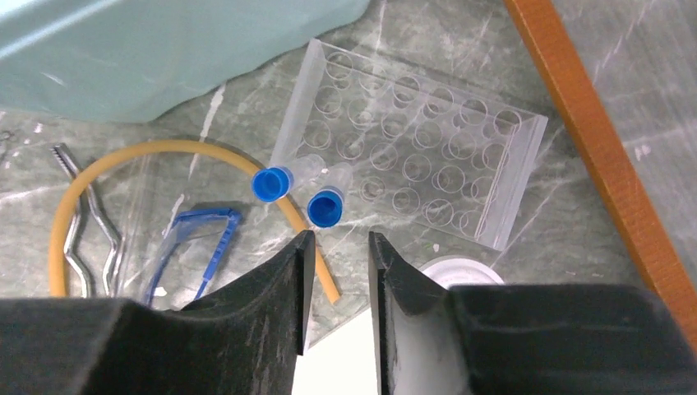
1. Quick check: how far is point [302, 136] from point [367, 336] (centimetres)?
12.8
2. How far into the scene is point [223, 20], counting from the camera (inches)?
5.3
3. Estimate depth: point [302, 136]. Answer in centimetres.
22.2
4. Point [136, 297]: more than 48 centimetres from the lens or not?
no
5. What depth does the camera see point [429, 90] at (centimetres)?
22.1
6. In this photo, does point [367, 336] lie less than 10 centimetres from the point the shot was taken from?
no
